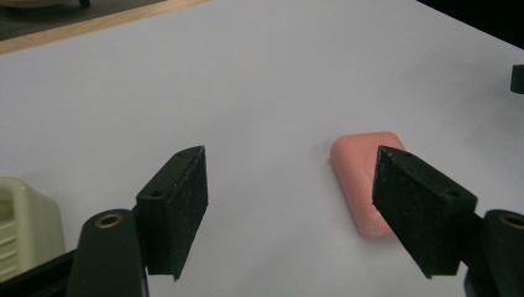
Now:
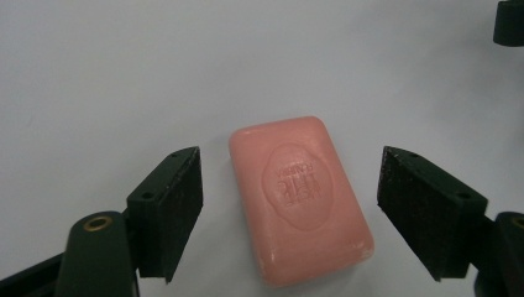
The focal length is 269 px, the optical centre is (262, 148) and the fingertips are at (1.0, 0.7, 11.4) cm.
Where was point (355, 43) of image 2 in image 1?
[408, 89]
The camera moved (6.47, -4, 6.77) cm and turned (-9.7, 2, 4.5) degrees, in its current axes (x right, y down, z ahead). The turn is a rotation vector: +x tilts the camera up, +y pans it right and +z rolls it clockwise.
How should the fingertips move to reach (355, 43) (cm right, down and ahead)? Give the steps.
In image 1: (408, 89)
Lens distortion: small
With the camera's turn undone = (408, 89) rotated by (9.7, -2, -4.5) degrees = (397, 29)
Shift in x = 397 − 355 = 42 px
Pixels from centre = 397 − 262 = 135 px
Depth = (focal length × move right − pixels from centre × move ahead) / shift = (269 × 6.47 − 135 × 6.77) / 42 = (1740.43 − 913.95) / 42 = 826.48 / 42 = 19.7 cm
Right of the camera = (x − centre x) × depth / focal length = (355 − 262) × 19.7 / 269 = 6.8 cm
Down from the camera = (y − centre y) × depth / focal length = (43 − 148) × 19.7 / 269 = -7.7 cm
Offset = (right, down, depth) − fingertips = (6.8, -7.7, 19.7) − (1.0, 0.7, 11.4) = (5.8, -8.4, 8.3) cm
Between the fingers? no
